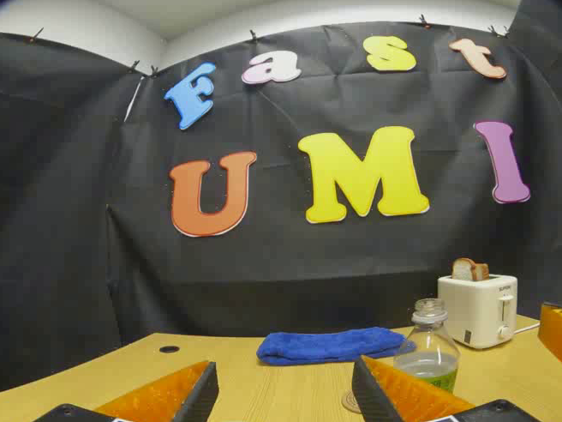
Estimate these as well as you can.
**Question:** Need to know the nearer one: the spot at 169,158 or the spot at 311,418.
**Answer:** The spot at 311,418

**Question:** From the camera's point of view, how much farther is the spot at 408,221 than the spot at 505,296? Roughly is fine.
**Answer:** 29 centimetres

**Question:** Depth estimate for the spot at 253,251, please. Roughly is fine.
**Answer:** 73 centimetres

